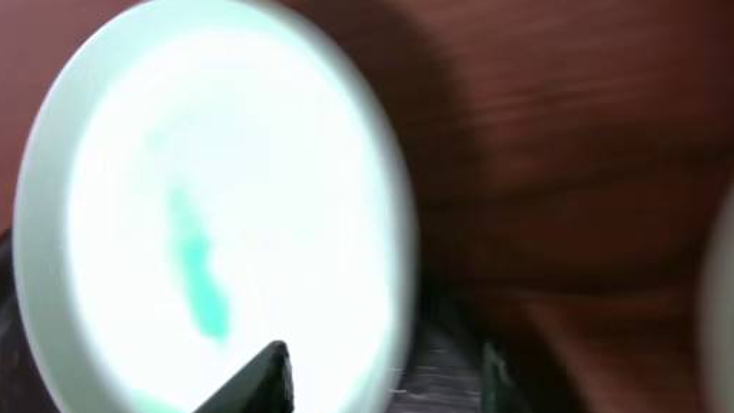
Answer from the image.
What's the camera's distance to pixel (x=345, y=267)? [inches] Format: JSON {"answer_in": 7}
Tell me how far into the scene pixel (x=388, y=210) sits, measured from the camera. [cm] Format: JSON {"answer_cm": 16}
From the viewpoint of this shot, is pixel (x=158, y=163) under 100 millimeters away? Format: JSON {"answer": false}
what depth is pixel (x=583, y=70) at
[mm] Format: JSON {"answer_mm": 166}
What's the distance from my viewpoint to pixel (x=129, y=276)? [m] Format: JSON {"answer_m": 0.20}
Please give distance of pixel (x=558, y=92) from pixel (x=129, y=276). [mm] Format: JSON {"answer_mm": 191}
